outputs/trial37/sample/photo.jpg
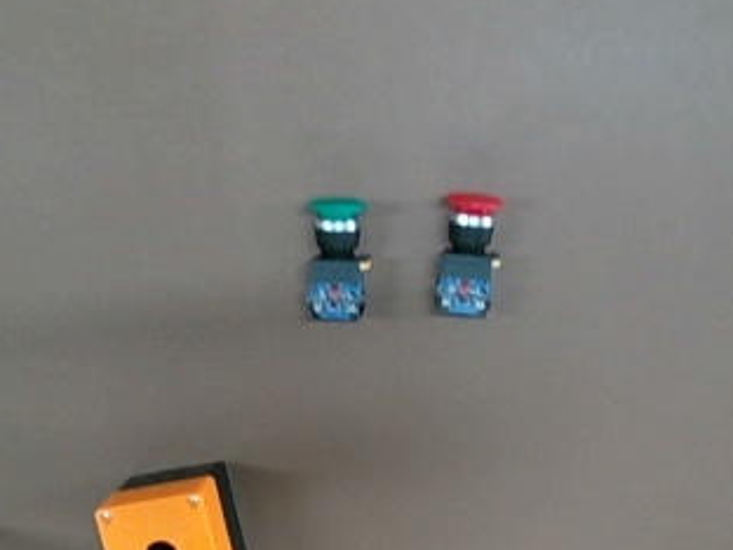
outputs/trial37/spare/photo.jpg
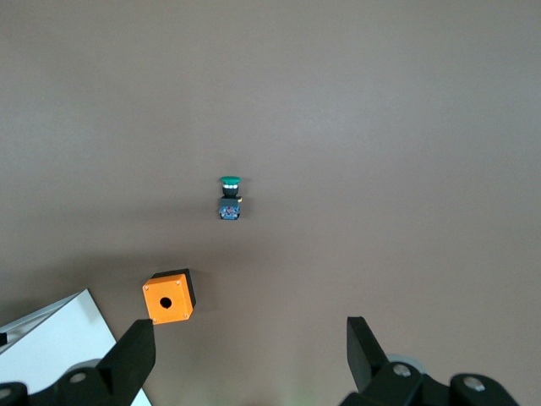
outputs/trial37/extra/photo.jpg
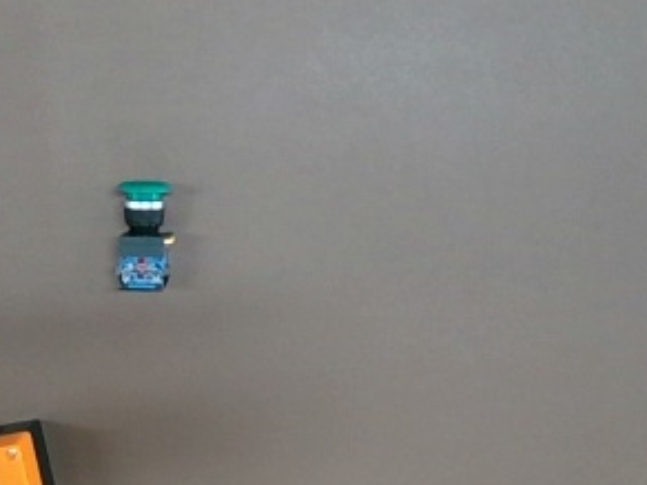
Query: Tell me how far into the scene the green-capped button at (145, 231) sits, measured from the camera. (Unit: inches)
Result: roughly 24.5in
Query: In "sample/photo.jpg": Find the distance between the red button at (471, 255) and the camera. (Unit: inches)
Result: roughly 23.5in
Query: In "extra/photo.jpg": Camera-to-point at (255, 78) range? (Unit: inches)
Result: roughly 25.0in
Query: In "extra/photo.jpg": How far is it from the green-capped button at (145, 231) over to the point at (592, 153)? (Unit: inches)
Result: roughly 13.3in
